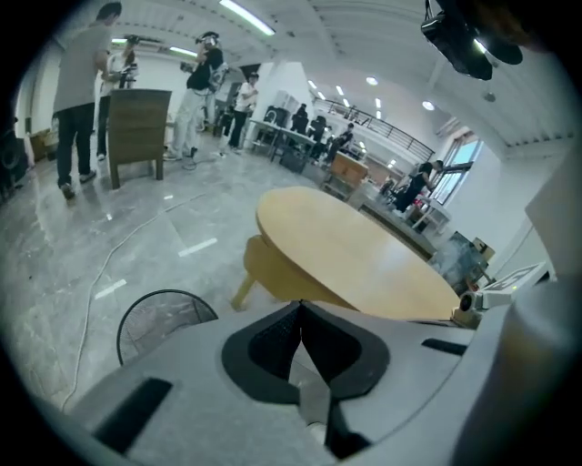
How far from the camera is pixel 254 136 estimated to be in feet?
10.27

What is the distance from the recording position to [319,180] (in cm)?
283.3

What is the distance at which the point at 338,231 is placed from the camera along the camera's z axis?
35.1cm

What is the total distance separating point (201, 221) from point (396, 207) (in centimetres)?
362.4

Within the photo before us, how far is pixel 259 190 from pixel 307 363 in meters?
1.50

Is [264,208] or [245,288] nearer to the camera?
[264,208]

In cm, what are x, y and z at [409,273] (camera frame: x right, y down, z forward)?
(33.9, 11.6, 33.9)

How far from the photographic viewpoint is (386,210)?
2.59m

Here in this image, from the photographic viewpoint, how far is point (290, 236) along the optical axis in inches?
10.03

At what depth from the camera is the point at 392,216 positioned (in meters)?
2.42

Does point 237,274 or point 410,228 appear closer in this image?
point 237,274

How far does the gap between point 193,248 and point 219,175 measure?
1107 millimetres

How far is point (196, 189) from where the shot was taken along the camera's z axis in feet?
3.29

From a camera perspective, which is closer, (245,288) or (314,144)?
(245,288)

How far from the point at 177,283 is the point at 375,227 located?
33.74 inches

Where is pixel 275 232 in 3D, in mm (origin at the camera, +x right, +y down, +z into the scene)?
(-39, -4, 246)

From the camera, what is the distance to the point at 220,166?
159.6 centimetres
